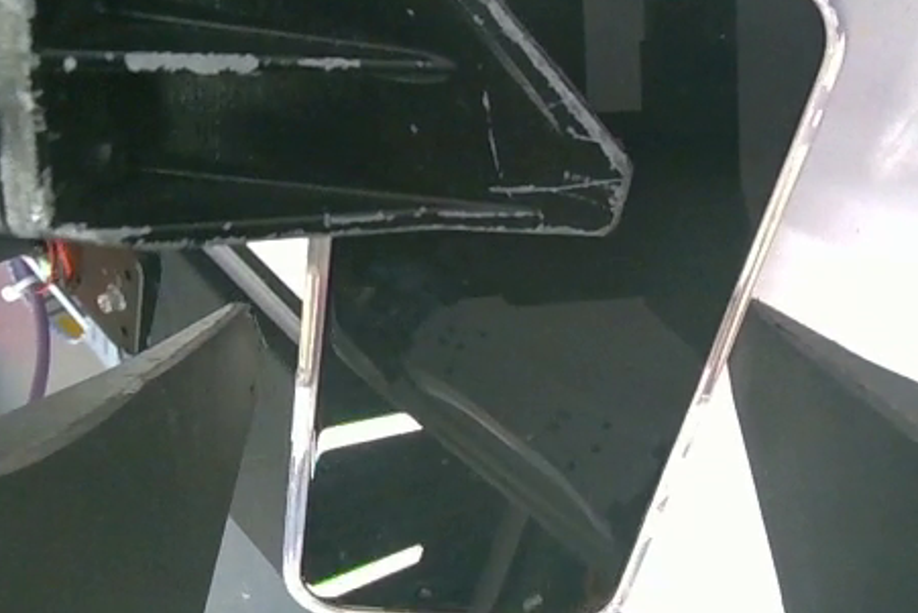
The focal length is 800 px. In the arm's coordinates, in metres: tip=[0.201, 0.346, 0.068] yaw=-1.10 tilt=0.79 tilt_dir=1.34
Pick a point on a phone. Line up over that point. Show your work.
Phone: pixel (505, 387)
Where the gripper would land: (493, 318)
Gap right in the picture ≈ 0.008 m
Gap up in the picture ≈ -0.009 m
Picture right, in the arm's axes = (cos(yaw), sin(yaw)) = (cos(-1.10), sin(-1.10)) = (0.454, -0.891)
Picture up, in the arm's axes = (-sin(yaw), cos(yaw)) = (0.891, 0.454)
Move = gap right × picture right + gap up × picture up = 0.008 × (0.454, -0.891) + (-0.009) × (0.891, 0.454) = (-0.004, -0.011) m
Target = tip + move = (0.201, 0.346) + (-0.004, -0.011) = (0.197, 0.335) m
Distance to move = √((-0.004)² + (-0.011)²) = 0.012 m
Lined up already (within 0.02 m)? 0.012 < 0.02, so yes
